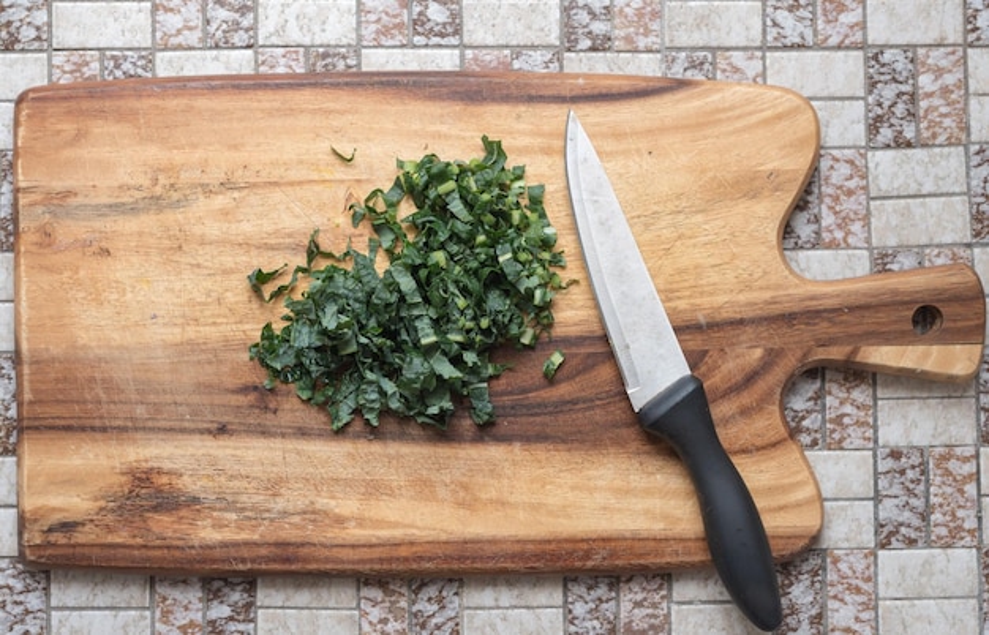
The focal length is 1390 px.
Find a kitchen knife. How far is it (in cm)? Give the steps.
Pixel: (665, 383)
Endpoints: (571, 112), (770, 629)
Size in pixels = sqrt((770 - 571)^2 + (629 - 112)^2) = 554 px
Actual size ≈ 23.7 cm
Distance from the camera = focal length * actual size / size in pixels = 1390 * 23.7 / 554 = 59.5 cm
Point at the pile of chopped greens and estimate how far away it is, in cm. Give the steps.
Pixel: (419, 294)
Endpoints: (267, 386), (542, 199)
Size in pixels = sqrt((542 - 267)^2 + (386 - 199)^2) = 333 px
Actual size ≈ 14.2 cm
Distance from the camera = focal length * actual size / size in pixels = 1390 * 14.2 / 333 = 59.3 cm
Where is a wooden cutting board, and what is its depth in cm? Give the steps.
Pixel: (409, 493)
Endpoints: (22, 335), (978, 311)
Size in pixels = sqrt((978 - 22)^2 + (335 - 311)^2) = 956 px
Actual size ≈ 42.0 cm
Distance from the camera = focal length * actual size / size in pixels = 1390 * 42.0 / 956 = 61.1 cm
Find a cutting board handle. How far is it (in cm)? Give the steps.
Pixel: (899, 321)
Endpoints: (798, 321), (985, 324)
Size in pixels = sqrt((985 - 798)^2 + (324 - 321)^2) = 187 px
Actual size ≈ 8.2 cm
Distance from the camera = focal length * actual size / size in pixels = 1390 * 8.2 / 187 = 61.0 cm
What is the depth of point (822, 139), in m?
0.627
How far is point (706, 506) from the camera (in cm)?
59.0
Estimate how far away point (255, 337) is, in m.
0.607
